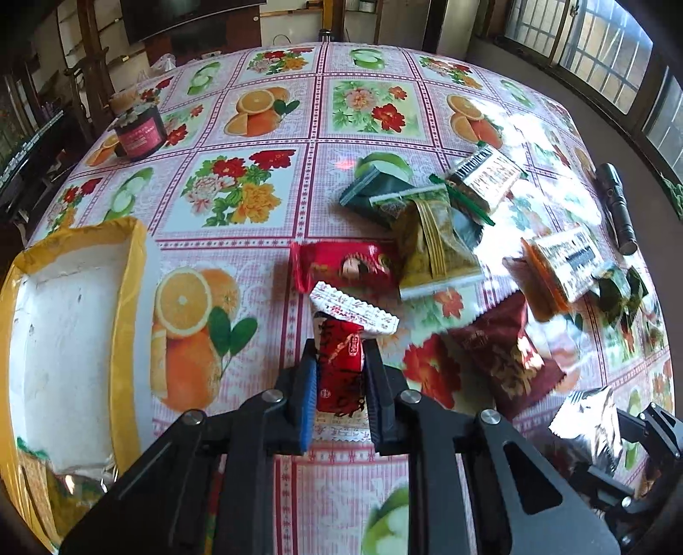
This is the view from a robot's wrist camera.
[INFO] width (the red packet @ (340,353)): 0.7in.
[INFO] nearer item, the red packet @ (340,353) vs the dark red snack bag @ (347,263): The red packet.
